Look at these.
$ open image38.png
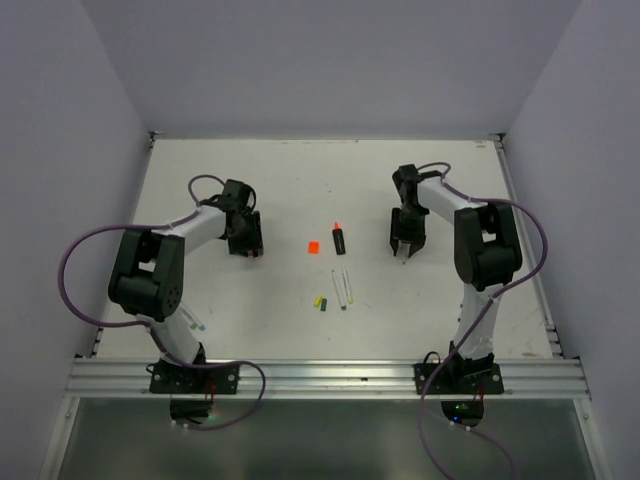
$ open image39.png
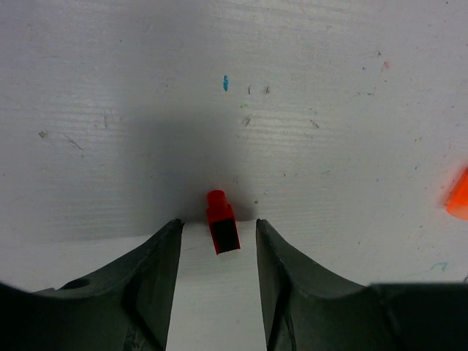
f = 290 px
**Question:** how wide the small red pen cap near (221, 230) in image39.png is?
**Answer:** about 1.3 cm

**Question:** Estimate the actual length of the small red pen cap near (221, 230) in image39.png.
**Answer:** about 3.3 cm

